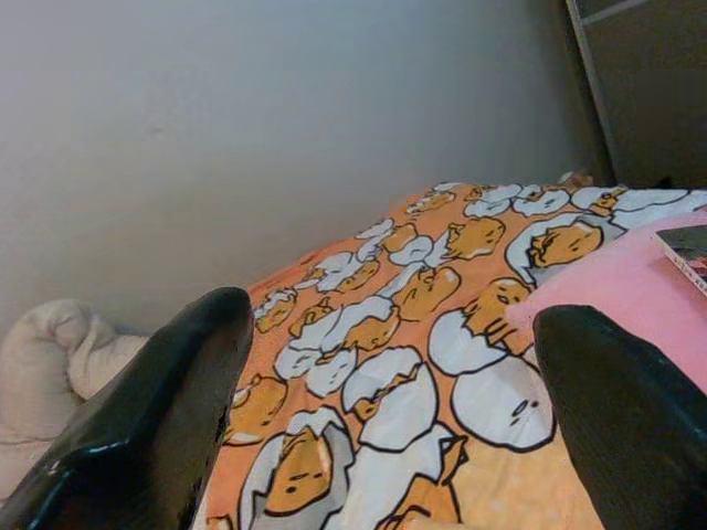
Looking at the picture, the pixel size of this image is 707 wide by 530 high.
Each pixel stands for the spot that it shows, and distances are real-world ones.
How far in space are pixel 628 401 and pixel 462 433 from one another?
18.09 inches

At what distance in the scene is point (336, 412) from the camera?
622mm

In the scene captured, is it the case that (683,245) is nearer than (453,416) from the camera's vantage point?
Yes

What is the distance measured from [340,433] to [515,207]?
1.845ft

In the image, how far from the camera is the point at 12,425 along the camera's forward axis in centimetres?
92.5

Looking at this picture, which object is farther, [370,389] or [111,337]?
[111,337]

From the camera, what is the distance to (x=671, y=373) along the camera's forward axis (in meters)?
0.068

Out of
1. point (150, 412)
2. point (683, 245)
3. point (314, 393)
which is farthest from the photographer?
point (314, 393)

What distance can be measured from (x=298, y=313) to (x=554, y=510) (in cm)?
66.5

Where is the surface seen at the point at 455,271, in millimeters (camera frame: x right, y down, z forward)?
(174, 10, 793)

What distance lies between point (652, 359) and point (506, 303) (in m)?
0.597

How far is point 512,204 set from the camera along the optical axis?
2.957 feet

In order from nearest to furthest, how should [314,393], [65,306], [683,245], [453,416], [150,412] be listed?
1. [150,412]
2. [683,245]
3. [453,416]
4. [314,393]
5. [65,306]

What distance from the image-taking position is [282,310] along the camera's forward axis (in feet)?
3.308

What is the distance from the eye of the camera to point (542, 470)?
1.346 feet

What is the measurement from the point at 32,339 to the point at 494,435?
96.6cm

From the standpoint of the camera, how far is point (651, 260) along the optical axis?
0.379 metres

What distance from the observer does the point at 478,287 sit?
0.714m

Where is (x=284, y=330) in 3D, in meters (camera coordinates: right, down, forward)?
(-0.152, 0.135, 0.922)

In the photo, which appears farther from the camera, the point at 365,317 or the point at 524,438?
the point at 365,317

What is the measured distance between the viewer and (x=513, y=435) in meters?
0.458

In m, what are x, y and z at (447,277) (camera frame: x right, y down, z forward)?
(0.159, 0.022, 0.789)
